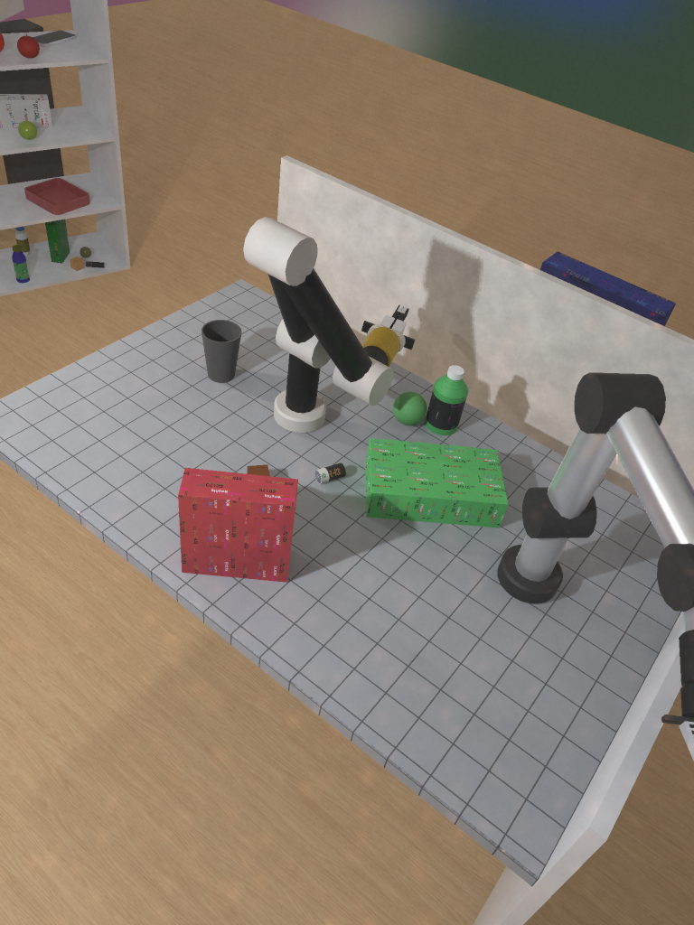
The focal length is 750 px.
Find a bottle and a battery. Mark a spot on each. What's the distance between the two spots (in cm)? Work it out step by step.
Bottle: at (447, 402), depth ~ 142.5 cm
Battery: at (330, 472), depth ~ 133.6 cm
Difference across the image ~ 25.8 cm
Depth difference = 142.5 - 133.6 = 8.9 cm
Straight-line distance = sqrt(difference across the image**2 + depth difference**2) = sqrt(25.8**2 + 8.9**2) = 27.3 cm
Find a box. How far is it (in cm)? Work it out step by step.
Position in the image: (236, 524)
Edge pixels: (179, 519), (291, 530)
Size in pixels = sqrt((291 - 179)**2 + (530 - 519)**2) = 113 px
Actual size ~ 16.3 cm
Depth = focal length * actual size / size in pixels = 750 * 16.3 / 113 = 108.2 cm
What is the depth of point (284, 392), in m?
1.463
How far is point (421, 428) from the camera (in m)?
1.490
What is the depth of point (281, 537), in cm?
110.6
